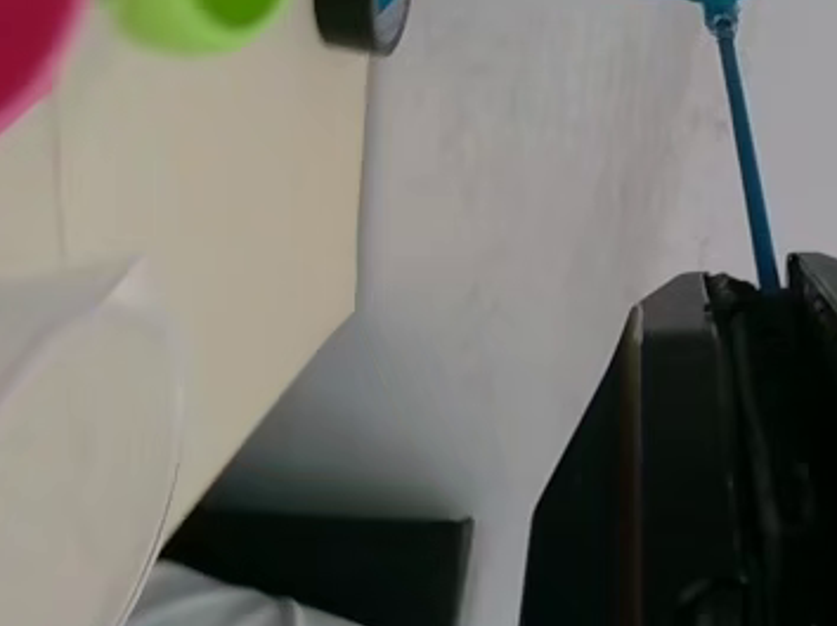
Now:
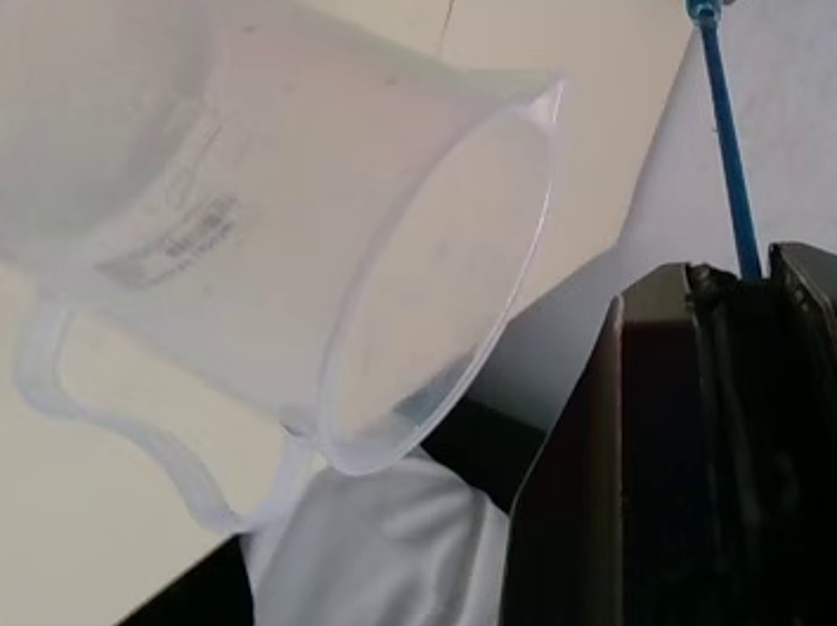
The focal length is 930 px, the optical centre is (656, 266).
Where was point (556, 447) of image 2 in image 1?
on the gripper
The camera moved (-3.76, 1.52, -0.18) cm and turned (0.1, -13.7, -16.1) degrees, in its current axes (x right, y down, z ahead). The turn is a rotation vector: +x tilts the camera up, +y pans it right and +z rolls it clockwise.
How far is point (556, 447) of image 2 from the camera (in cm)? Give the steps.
Same point in image 1: it moves with the camera, so can't triangulate
Estimated depth: about 6.7 cm
